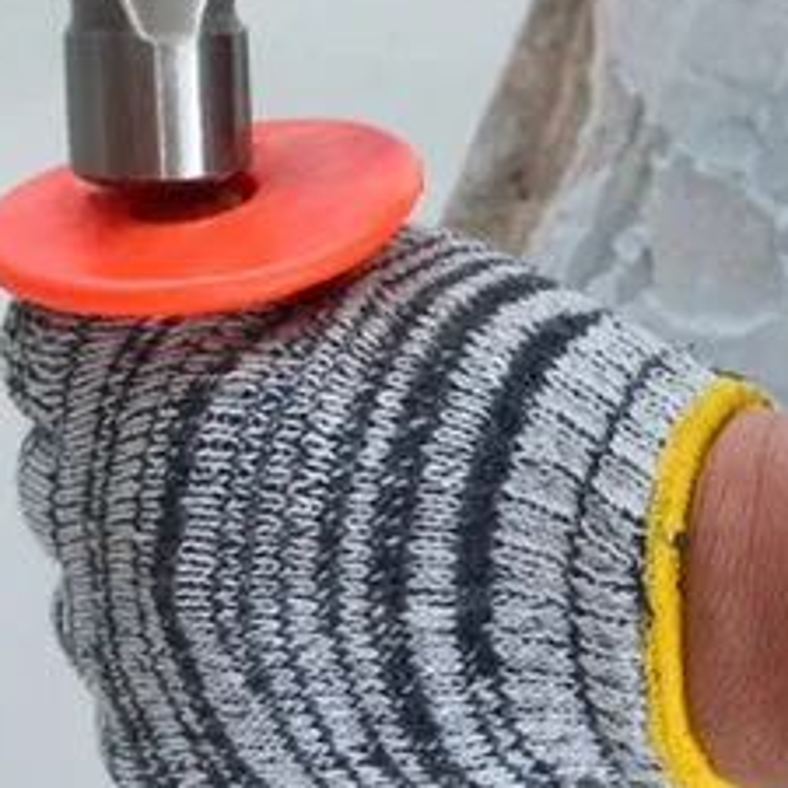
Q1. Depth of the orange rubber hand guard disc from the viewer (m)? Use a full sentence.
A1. The estimated depth of the orange rubber hand guard disc from the camera is 0.656 metres.

